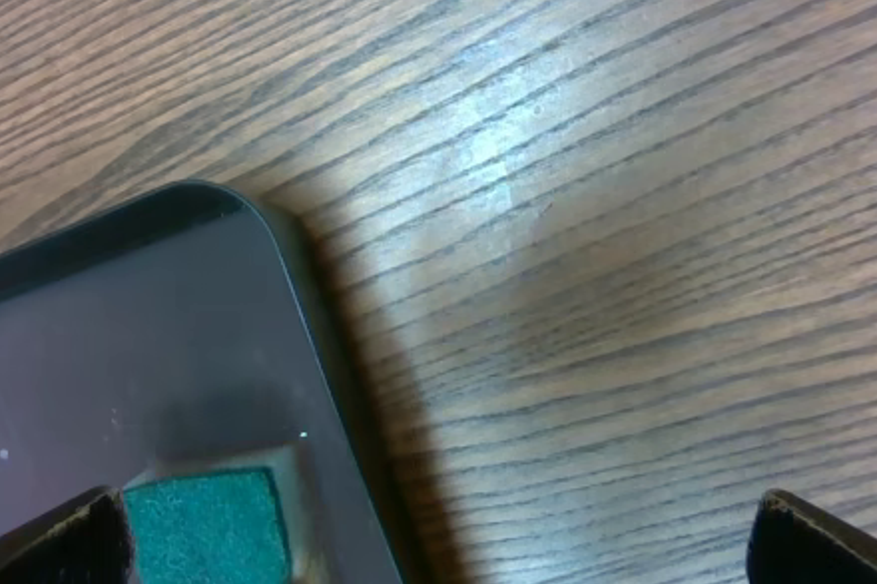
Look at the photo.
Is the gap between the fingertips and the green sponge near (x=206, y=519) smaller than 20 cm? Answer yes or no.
Yes.

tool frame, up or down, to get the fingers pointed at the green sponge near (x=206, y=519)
Down.

